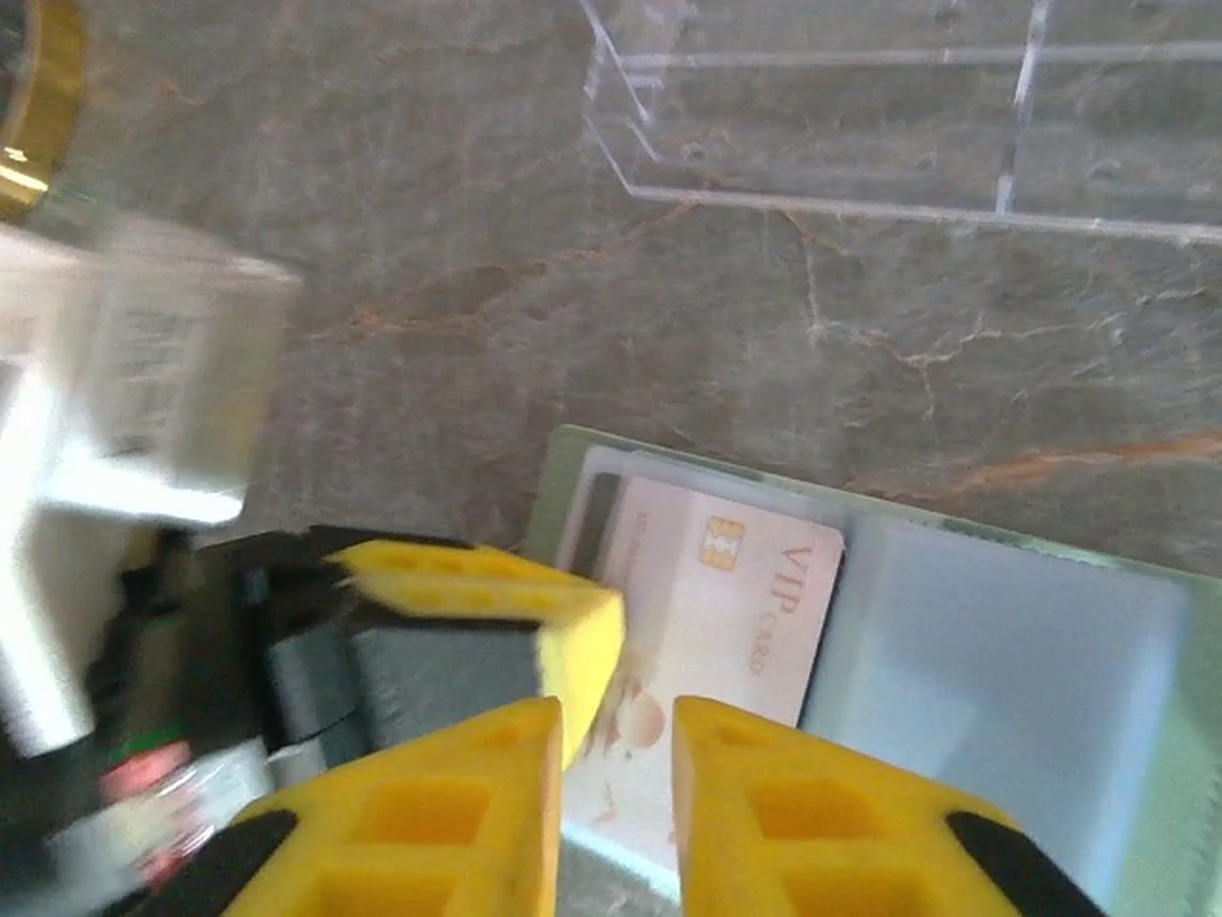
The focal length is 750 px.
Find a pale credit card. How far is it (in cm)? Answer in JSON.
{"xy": [722, 581], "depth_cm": 17.7}
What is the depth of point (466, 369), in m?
0.231
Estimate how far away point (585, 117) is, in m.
0.226
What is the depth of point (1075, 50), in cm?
16.8
